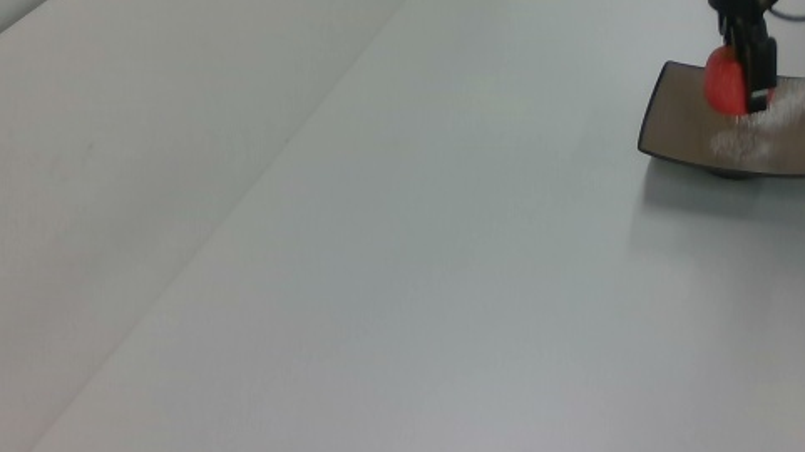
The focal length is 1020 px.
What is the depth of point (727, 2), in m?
1.060
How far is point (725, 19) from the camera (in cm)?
111.2
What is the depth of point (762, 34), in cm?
106.0
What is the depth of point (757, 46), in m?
1.049
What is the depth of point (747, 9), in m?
1.056
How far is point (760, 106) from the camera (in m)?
1.118
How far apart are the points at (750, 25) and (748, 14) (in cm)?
1.5
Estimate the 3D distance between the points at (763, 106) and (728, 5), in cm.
12.9
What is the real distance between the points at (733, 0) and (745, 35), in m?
0.042
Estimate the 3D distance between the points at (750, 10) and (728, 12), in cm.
2.2
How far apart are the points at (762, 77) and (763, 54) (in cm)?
3.6
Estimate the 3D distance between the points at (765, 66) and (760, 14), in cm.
5.4
